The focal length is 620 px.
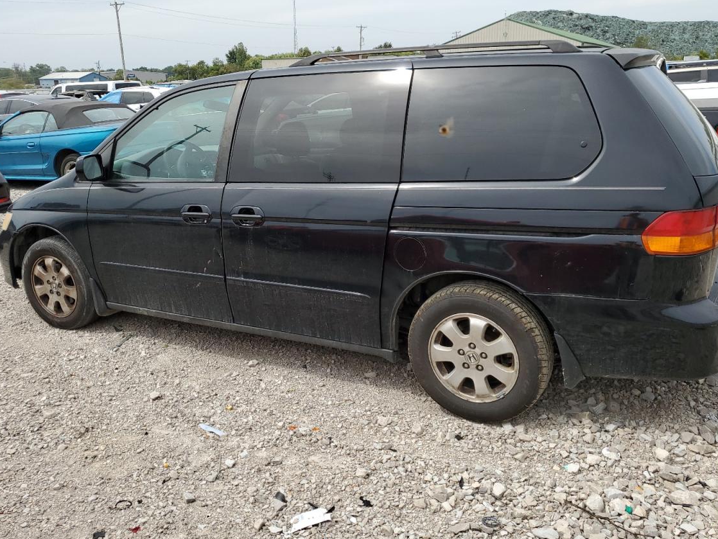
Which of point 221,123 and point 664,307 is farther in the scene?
point 221,123

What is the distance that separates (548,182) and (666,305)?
2.50 ft

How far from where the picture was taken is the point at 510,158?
299 cm

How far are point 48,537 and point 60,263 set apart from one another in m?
2.48

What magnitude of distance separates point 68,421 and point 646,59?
368 cm

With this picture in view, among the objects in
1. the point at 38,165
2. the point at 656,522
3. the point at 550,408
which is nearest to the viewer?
the point at 656,522

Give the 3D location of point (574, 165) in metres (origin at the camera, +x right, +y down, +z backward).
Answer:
(1.00, -0.48, -2.85)

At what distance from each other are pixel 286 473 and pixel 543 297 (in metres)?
1.51

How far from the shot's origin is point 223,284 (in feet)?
12.7

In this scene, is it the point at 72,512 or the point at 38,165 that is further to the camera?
the point at 38,165

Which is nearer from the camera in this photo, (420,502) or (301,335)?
(420,502)

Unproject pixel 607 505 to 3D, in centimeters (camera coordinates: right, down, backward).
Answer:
(108, 103, -270)

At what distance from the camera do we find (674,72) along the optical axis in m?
13.0

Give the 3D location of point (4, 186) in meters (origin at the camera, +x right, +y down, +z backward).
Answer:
(-4.47, -1.05, -7.78)

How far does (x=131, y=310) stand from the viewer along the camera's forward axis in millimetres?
4405

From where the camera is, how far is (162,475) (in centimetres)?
304

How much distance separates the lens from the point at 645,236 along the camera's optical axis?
271cm

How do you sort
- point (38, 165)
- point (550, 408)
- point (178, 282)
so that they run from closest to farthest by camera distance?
point (550, 408), point (178, 282), point (38, 165)

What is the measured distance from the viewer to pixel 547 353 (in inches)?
120

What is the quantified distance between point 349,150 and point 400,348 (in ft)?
4.18

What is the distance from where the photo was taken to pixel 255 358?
4.20 m

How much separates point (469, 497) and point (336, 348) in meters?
1.39

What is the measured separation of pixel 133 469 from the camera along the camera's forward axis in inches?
121
